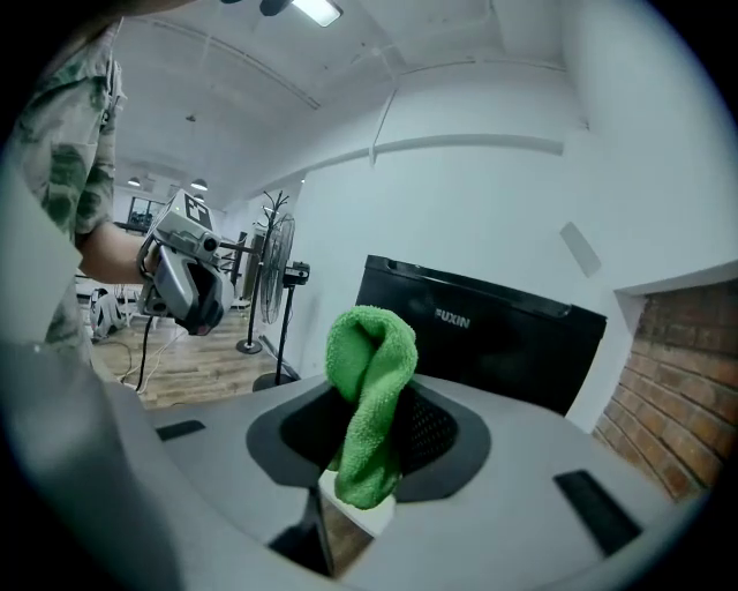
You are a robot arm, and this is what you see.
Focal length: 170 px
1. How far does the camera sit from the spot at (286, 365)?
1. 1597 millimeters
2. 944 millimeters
1
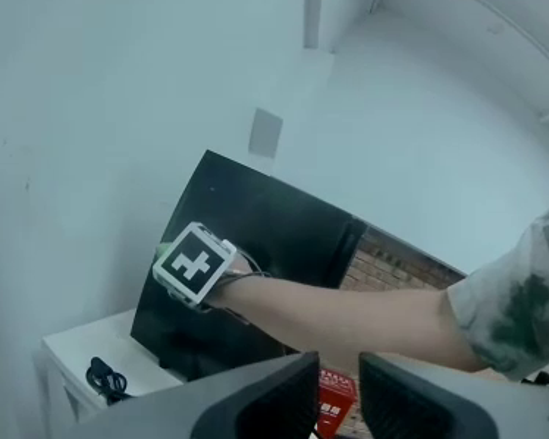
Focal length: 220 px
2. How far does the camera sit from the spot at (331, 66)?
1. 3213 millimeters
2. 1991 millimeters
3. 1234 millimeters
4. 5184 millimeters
3
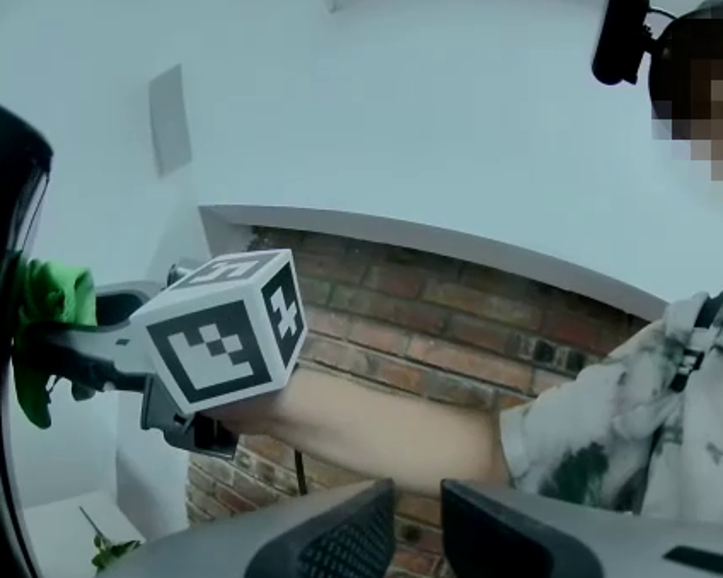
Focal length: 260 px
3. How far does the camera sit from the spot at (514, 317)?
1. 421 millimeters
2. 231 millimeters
1
